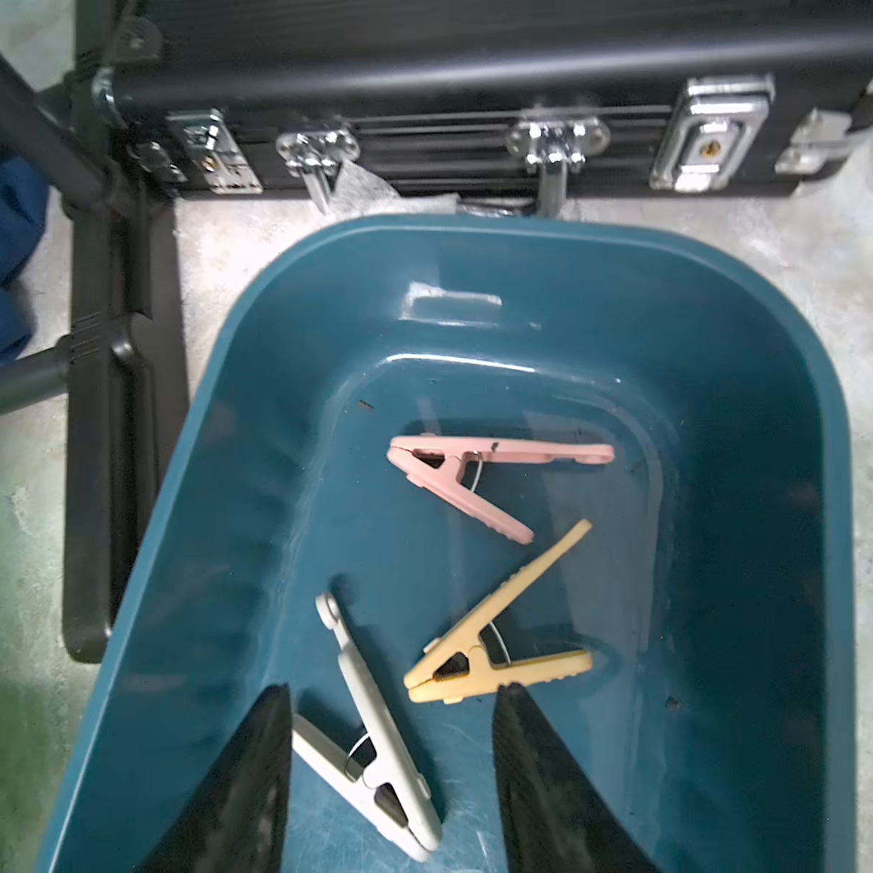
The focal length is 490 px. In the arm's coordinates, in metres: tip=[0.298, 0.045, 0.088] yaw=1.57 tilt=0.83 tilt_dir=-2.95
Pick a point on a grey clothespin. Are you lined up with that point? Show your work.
Grey clothespin: pixel (375, 732)
Where the gripper would land if it went straight down: (430, 673)
Offset right in the image ≈ -0.019 m
Offset up in the image ≈ -0.017 m
Image right, in the arm's axes = (cos(yaw), sin(yaw)) = (cos(1.57), sin(1.57)) = (0.001, 1.000)
Image up, in the arm's axes = (-sin(yaw), cos(yaw)) = (-1.000, 0.001)
Move = offset right · image right + offset up · image up = -0.019 · (0.001, 1.000) + (-0.017) · (-1.000, 0.001) = (0.017, -0.019) m
Target = tip + move = (0.298, 0.045) + (0.017, -0.019) = (0.315, 0.026) m
Distance to move = √(0.017² + (-0.019)²) = 0.025 m
Lined up (within 0.02 m)? 0.025 ≥ 0.02, so no
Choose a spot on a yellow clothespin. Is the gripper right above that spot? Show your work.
Yellow clothespin: pixel (469, 632)
Where the gripper would land if it went straight down: (430, 673)
Offset right in the image ≈ 0.013 m
Offset up in the image ≈ 0.012 m
Image right, in the arm's axes = (cos(yaw), sin(yaw)) = (cos(1.57), sin(1.57)) = (0.001, 1.000)
Image up, in the arm's axes = (-sin(yaw), cos(yaw)) = (-1.000, 0.001)
Move = offset right · image right + offset up · image up = 0.013 · (0.001, 1.000) + 0.012 · (-1.000, 0.001) = (-0.012, 0.013) m
Target = tip + move = (0.298, 0.045) + (-0.012, 0.013) = (0.286, 0.058) m
Distance to move = √((-0.012)² + 0.013²) = 0.018 m
Lined up (within 0.02 m)? 0.018 < 0.02, so yes
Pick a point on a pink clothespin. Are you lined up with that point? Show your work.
Pink clothespin: pixel (526, 452)
Where the gripper would land if it went straight down: (430, 673)
Offset right in the image ≈ 0.037 m
Offset up in the image ≈ 0.070 m
Image right, in the arm's axes = (cos(yaw), sin(yaw)) = (cos(1.57), sin(1.57)) = (0.001, 1.000)
Image up, in the arm's axes = (-sin(yaw), cos(yaw)) = (-1.000, 0.001)
Move = offset right · image right + offset up · image up = 0.037 · (0.001, 1.000) + 0.070 · (-1.000, 0.001) = (-0.070, 0.037) m
Target = tip + move = (0.298, 0.045) + (-0.070, 0.037) = (0.228, 0.082) m
Distance to move = √((-0.070)² + 0.037²) = 0.079 m
Lined up (within 0.02 m)? 0.079 ≥ 0.02, so no
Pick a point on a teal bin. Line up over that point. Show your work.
Teal bin: pixel (767, 377)
Where the gripper would land if it went straight down: (430, 673)
Offset right in the image ≈ 0.098 m
Offset up in the image ≈ 0.074 m
Image right, in the arm's axes = (cos(yaw), sin(yaw)) = (cos(1.57), sin(1.57)) = (0.001, 1.000)
Image up, in the arm's axes = (-sin(yaw), cos(yaw)) = (-1.000, 0.001)
Move = offset right · image right + offset up · image up = 0.098 · (0.001, 1.000) + 0.074 · (-1.000, 0.001) = (-0.074, 0.098) m
Target = tip + move = (0.298, 0.045) + (-0.074, 0.098) = (0.224, 0.143) m
Distance to move = √((-0.074)² + 0.098²) = 0.123 m
Already lined up (within 0.02 m)? 0.123 ≥ 0.02, so no
